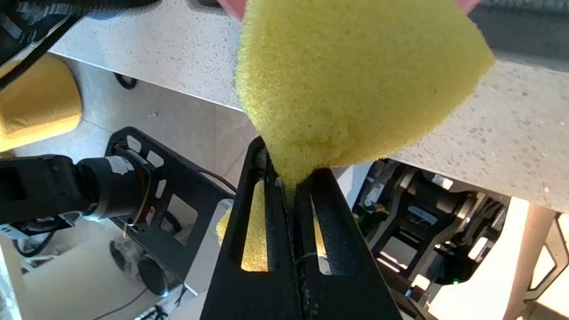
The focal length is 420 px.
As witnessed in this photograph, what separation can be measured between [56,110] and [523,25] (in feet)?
7.290

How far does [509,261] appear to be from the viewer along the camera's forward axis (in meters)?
0.983

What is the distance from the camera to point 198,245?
55.3cm

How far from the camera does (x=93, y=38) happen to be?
55.7 centimetres

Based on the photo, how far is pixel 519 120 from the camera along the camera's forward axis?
313mm

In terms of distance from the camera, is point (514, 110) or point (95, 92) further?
point (95, 92)

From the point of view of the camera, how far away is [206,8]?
1.453 feet

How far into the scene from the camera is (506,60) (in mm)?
305

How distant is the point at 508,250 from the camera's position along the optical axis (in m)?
0.978

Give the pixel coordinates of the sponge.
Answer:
(352, 60)

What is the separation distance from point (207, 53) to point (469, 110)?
267 mm

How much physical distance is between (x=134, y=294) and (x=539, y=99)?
1.788 meters

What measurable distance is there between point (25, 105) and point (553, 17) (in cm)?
219.3

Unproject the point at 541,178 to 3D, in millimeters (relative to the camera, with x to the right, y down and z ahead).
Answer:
(185, 13, 318)

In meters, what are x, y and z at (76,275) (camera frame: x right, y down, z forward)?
(-0.884, 0.489, 1.675)

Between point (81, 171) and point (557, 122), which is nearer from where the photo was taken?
point (557, 122)

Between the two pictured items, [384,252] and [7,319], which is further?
[7,319]

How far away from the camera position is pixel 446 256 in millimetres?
1136
